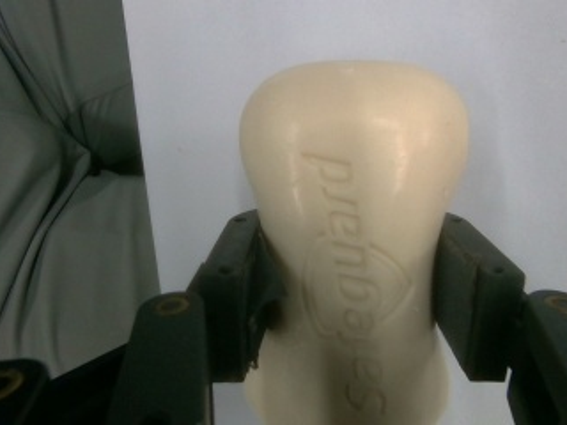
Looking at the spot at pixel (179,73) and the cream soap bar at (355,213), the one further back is the spot at pixel (179,73).
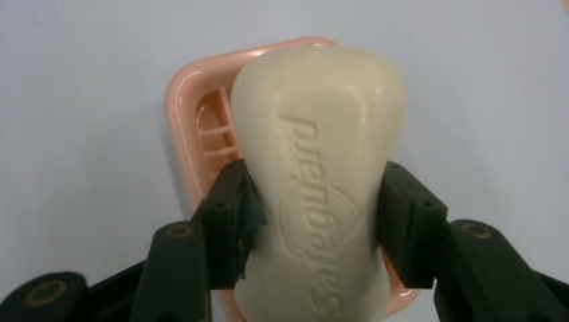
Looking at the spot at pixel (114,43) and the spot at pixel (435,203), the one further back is the spot at pixel (114,43).
